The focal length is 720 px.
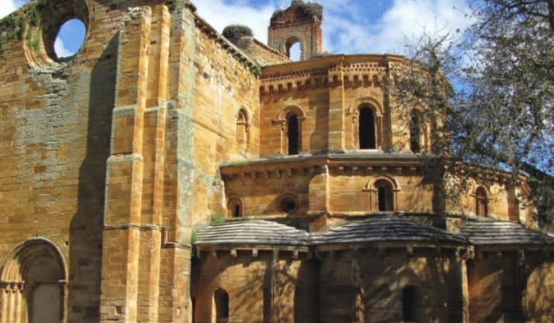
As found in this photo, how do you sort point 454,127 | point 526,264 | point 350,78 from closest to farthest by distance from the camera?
point 454,127
point 526,264
point 350,78

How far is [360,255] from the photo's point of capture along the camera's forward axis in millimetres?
21077

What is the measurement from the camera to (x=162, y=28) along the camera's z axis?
2225 cm

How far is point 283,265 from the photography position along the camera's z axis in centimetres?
2160

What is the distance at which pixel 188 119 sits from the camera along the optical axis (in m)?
22.2

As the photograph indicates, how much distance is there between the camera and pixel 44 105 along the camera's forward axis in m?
23.8

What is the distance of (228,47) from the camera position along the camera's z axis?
25.5 m

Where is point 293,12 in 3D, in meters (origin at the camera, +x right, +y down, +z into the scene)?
(0.83, -7.59, 36.57)

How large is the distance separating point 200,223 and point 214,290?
2.24 meters

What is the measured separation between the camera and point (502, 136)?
54.6 ft

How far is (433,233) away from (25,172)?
1308 cm

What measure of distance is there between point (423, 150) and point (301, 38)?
43.7 ft

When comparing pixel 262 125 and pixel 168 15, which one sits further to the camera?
pixel 262 125

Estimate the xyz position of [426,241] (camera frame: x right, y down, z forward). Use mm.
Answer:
(4271, 2301, 20672)

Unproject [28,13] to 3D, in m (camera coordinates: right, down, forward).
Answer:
(-8.68, -5.17, 25.35)

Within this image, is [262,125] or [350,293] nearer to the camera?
[350,293]

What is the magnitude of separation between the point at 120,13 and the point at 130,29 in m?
1.09

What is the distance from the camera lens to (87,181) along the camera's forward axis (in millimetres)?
22277

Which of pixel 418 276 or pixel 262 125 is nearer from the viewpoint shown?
pixel 418 276

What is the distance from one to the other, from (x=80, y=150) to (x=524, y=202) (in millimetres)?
16074

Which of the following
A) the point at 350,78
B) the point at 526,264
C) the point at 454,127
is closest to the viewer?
the point at 454,127

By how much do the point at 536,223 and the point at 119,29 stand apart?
17.7 m

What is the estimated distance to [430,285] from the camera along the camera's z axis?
20.8 metres
